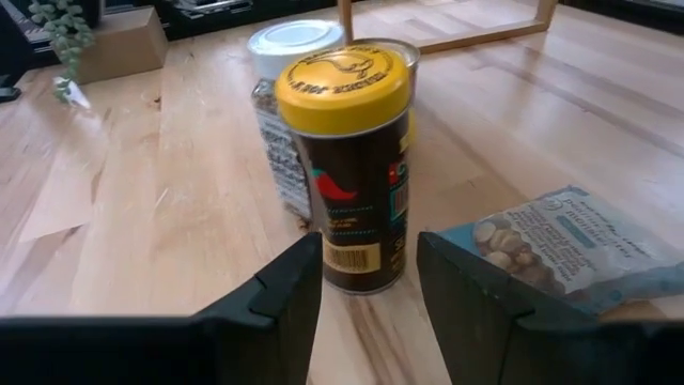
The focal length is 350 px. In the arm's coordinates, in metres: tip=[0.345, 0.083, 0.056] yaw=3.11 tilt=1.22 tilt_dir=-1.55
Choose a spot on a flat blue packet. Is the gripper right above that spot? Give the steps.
Flat blue packet: at (565, 248)
Where the gripper would land: (384, 349)
Error right in the image ≈ 0.086 m
Error up in the image ≈ 0.030 m
Image right, in the arm's axes = (cos(yaw), sin(yaw)) = (cos(3.11), sin(3.11)) = (-1.000, 0.032)
Image up, in the arm's axes = (-sin(yaw), cos(yaw)) = (-0.032, -1.000)
Move = error right · image right + error up · image up = 0.086 · (-1.000, 0.032) + 0.030 · (-0.032, -1.000) = (-0.087, -0.027) m
Target = tip + move = (0.345, 0.083) + (-0.087, -0.027) = (0.258, 0.056) m
Distance to move = √((-0.087)² + (-0.027)²) = 0.091 m
Lined up (within 0.02 m)? 0.091 ≥ 0.02, so no
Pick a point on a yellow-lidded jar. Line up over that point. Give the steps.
Yellow-lidded jar: at (351, 160)
Where the gripper would land: (384, 349)
Error right in the image ≈ -0.005 m
Error up in the image ≈ 0.028 m
Image right, in the arm's axes = (cos(yaw), sin(yaw)) = (cos(3.11), sin(3.11)) = (-1.000, 0.032)
Image up, in the arm's axes = (-sin(yaw), cos(yaw)) = (-0.032, -1.000)
Move = error right · image right + error up · image up = -0.005 · (-1.000, 0.032) + 0.028 · (-0.032, -1.000) = (0.004, -0.028) m
Target = tip + move = (0.345, 0.083) + (0.004, -0.028) = (0.349, 0.055) m
Distance to move = √(0.004² + (-0.028)²) = 0.028 m
Already lined up (within 0.02 m)? 0.028 ≥ 0.02, so no
